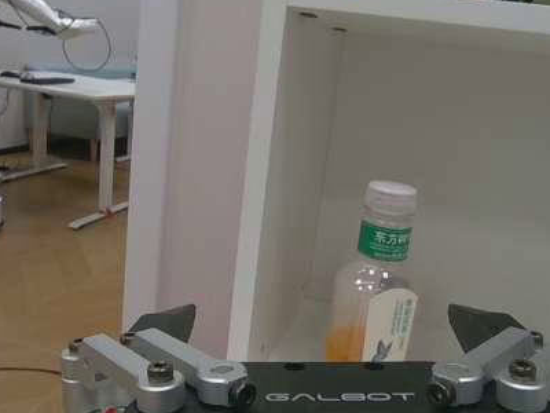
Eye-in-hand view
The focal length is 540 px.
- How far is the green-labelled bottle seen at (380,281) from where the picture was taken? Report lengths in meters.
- About 0.427 meters.
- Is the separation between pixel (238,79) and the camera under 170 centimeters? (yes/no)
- Yes.
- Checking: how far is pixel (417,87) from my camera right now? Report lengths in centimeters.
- About 60.0 centimeters.
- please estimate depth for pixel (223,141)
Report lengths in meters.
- About 0.696 meters.
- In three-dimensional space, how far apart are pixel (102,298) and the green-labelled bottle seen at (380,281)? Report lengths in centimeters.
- About 201.1 centimeters.
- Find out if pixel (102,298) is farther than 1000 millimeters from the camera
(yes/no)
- Yes.
